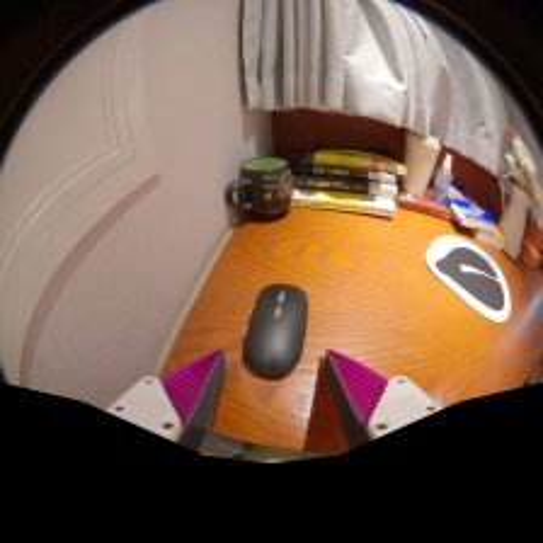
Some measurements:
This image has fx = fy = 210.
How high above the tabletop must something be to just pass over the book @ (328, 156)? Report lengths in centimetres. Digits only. 9.4
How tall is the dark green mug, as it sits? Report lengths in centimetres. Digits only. 10.0
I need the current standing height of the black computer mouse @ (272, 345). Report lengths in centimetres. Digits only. 3.2
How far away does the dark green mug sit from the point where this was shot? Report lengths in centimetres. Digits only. 31.6
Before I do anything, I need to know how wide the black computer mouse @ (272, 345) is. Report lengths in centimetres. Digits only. 5.7
